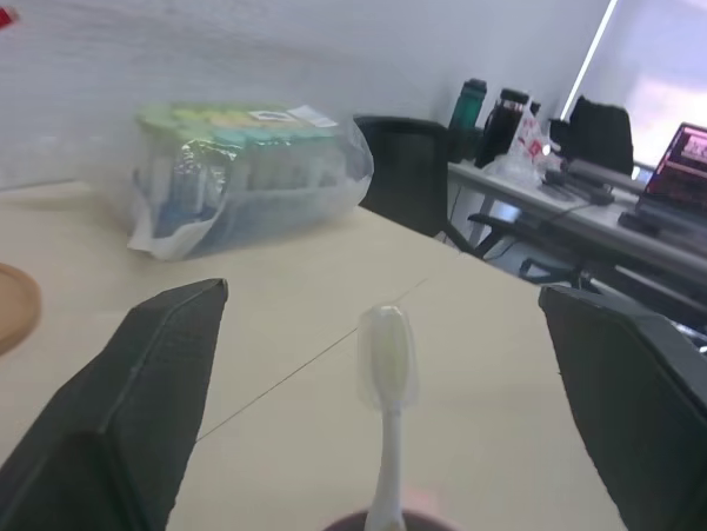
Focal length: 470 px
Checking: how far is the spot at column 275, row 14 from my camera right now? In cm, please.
76.0 cm
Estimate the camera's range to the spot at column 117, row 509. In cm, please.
6.1 cm
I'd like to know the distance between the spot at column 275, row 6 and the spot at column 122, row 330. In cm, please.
81.4 cm
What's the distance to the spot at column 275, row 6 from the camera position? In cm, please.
75.3 cm
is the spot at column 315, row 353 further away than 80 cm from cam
No
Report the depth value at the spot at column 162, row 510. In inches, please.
2.6 in
